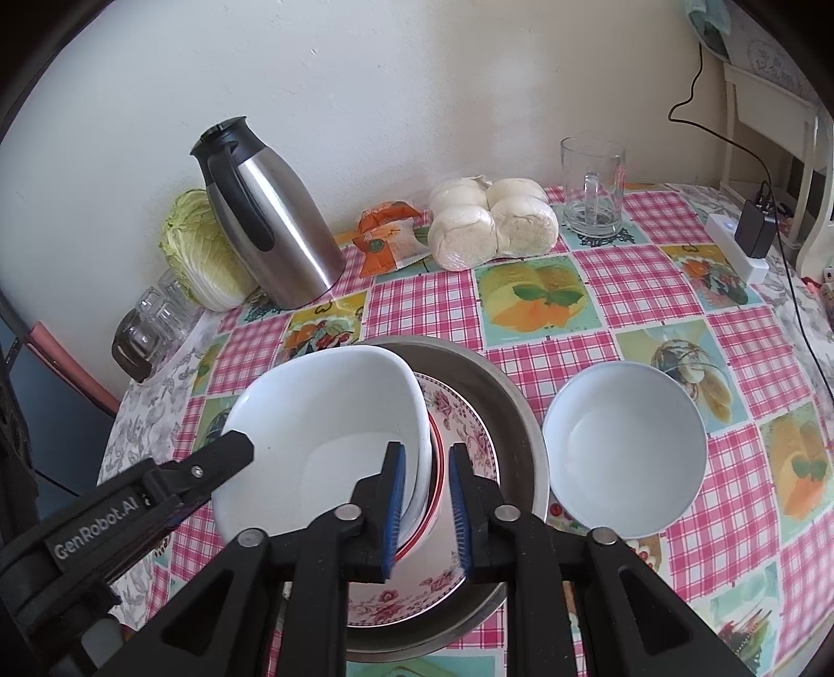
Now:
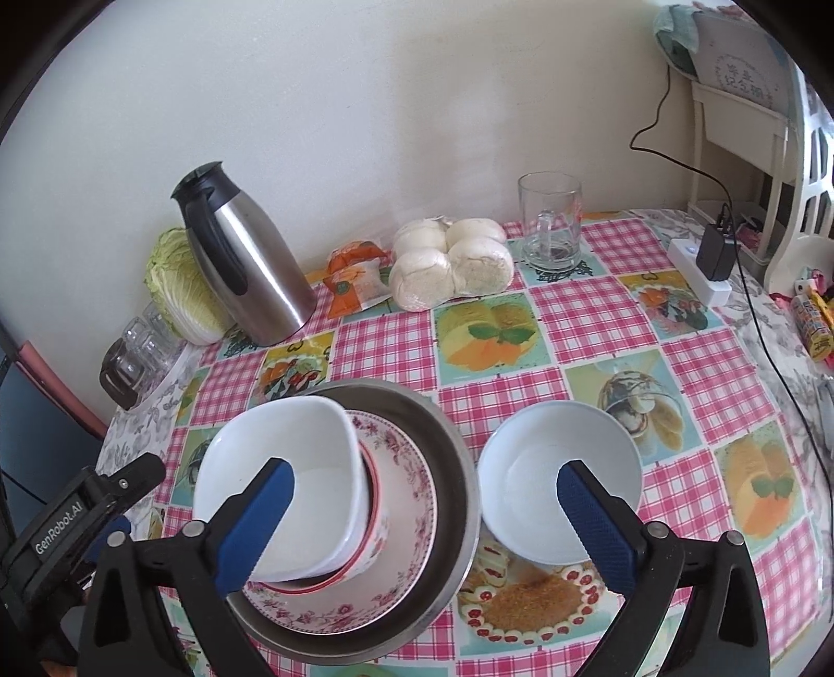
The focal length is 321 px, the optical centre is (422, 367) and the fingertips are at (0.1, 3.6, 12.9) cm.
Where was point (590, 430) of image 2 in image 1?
[653, 395]
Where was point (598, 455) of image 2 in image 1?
[661, 422]
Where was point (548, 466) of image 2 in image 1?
[612, 431]
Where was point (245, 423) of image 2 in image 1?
[282, 377]
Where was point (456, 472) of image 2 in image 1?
[519, 436]
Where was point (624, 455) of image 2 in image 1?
[687, 422]
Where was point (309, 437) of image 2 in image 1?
[361, 392]
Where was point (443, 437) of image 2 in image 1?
[503, 397]
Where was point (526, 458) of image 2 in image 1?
[588, 423]
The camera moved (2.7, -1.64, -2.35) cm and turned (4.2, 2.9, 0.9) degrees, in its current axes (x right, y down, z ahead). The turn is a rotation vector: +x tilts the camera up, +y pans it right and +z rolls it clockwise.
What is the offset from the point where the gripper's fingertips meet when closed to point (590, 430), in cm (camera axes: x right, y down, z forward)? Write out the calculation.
Same point in image 1: (653, 395)
Lens distortion: too large to triangulate
Estimated depth ≈ 20.8 cm
Right of the camera ≈ 12.2 cm
Down from the camera ≈ 4.7 cm
Offset = (right, down, depth) - fingertips = (12.2, 4.7, 20.8) - (0.1, 3.6, 12.9) = (12.1, 1.1, 7.9) cm
Between the fingers? no
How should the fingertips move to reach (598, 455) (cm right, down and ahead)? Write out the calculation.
Same point in image 1: (661, 422)
Lens distortion: too large to triangulate
Estimated depth ≈ 20.2 cm
Right of the camera ≈ 12.8 cm
Down from the camera ≈ 6.5 cm
Offset = (right, down, depth) - fingertips = (12.8, 6.5, 20.2) - (0.1, 3.6, 12.9) = (12.7, 2.9, 7.3) cm
Between the fingers? no
